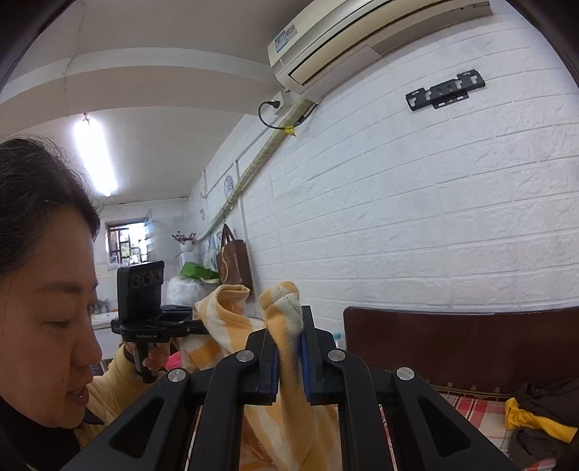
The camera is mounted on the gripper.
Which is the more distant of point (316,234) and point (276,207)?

Point (276,207)

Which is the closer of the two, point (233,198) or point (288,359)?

Point (288,359)

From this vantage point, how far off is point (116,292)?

About 183.0cm

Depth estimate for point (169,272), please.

About 215.7cm

